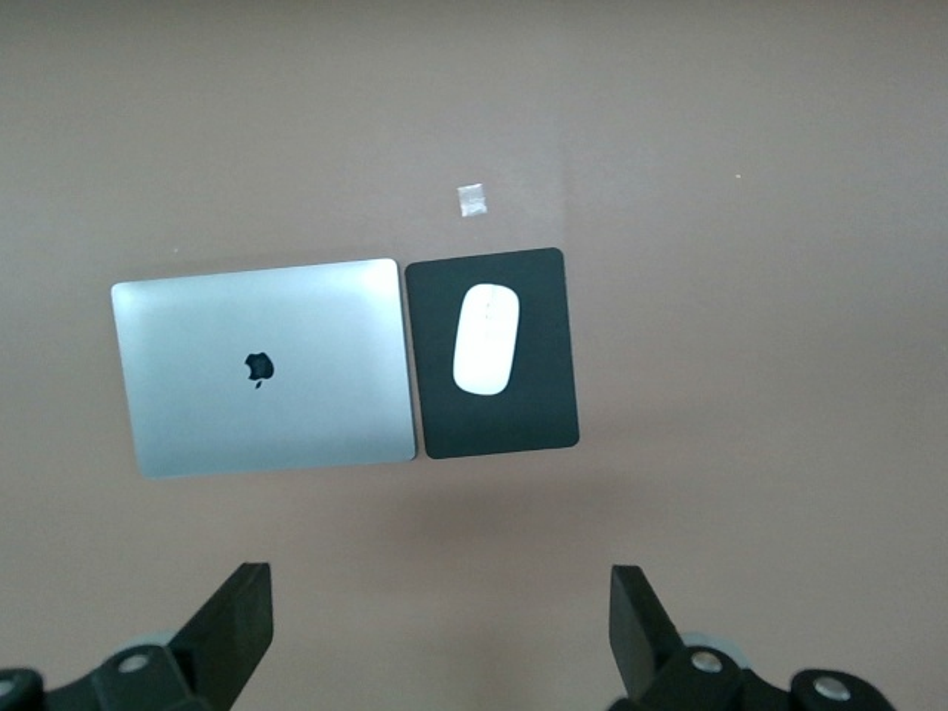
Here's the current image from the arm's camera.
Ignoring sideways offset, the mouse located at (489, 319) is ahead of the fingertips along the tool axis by 42 cm.
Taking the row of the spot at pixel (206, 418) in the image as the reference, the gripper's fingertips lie below it.
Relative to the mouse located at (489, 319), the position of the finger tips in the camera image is lower.
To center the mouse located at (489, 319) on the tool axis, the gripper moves 2 cm right and 7 cm up.
